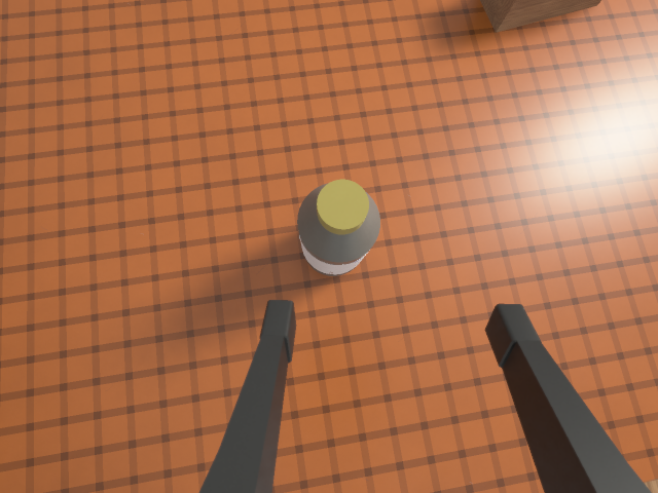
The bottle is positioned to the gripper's left.
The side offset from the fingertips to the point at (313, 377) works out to 4 cm to the left.
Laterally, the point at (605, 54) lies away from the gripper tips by 26 cm to the right.
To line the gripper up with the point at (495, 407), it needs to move 11 cm to the right.
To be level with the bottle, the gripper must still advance 7 cm.
